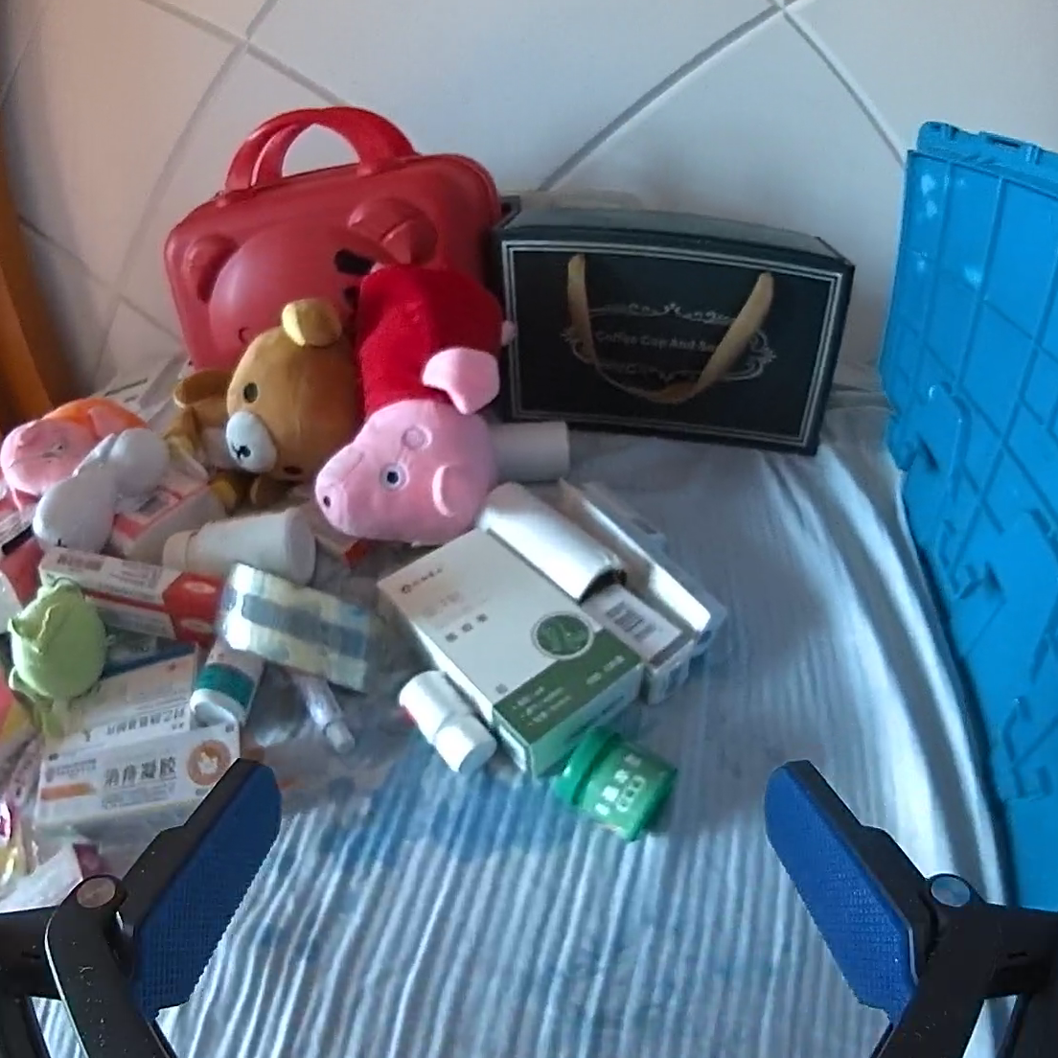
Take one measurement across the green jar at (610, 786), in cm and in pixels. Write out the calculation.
True size ≈ 3.6 cm
Opposite edges: (592, 816), (637, 746)
Apparent size = √((637 - 592)² + (816 - 746)²) = 83 px
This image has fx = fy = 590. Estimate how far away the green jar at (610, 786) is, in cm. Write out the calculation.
Distance = focal length · true size / apparent size = 590 · 3.6 / 83 = 25.6 cm
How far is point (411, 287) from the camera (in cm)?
34.8
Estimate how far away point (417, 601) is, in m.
0.32
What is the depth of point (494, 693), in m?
0.28
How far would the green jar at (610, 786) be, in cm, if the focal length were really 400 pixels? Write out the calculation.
Distance = focal length · true size / apparent size = 400 · 3.6 / 83 = 17.3 cm
